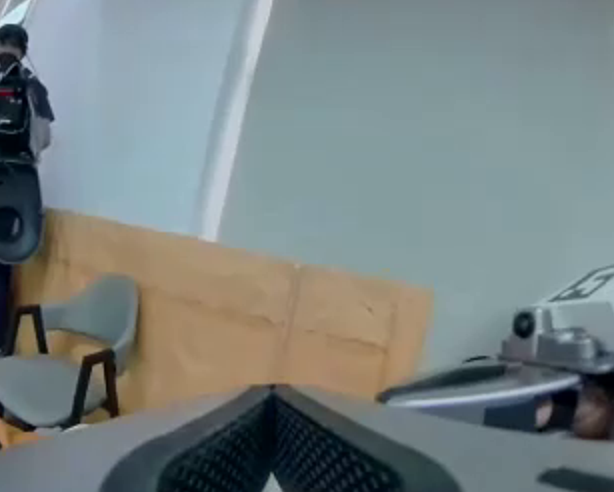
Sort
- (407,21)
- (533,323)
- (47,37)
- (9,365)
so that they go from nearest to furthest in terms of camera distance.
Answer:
(533,323) < (9,365) < (407,21) < (47,37)

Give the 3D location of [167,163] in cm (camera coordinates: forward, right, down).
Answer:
(111.5, -56.6, -33.9)

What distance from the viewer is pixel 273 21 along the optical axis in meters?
1.232

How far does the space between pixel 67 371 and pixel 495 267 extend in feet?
5.307

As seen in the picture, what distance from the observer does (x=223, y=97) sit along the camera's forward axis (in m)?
1.102

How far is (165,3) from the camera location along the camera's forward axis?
3.851 ft

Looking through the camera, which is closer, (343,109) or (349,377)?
(349,377)

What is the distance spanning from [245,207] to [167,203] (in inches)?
12.61

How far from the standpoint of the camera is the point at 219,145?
3.753ft

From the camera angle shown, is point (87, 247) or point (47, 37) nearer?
point (87, 247)

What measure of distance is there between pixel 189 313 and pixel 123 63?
129.8 centimetres

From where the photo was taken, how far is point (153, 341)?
1.053 m

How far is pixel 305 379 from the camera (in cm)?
92.9

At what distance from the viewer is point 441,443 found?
72mm

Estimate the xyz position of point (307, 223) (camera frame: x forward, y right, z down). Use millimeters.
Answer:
(1172, 1, -89)

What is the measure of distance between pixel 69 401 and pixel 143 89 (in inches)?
51.79

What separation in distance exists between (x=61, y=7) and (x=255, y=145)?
2083 mm

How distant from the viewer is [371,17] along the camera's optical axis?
1.138 meters

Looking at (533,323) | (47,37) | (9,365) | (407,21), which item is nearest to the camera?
(533,323)

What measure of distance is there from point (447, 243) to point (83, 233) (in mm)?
1534

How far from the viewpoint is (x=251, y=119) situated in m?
1.234

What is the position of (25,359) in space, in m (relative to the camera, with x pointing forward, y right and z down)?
(0.818, -1.044, 0.450)

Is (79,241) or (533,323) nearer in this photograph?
(533,323)
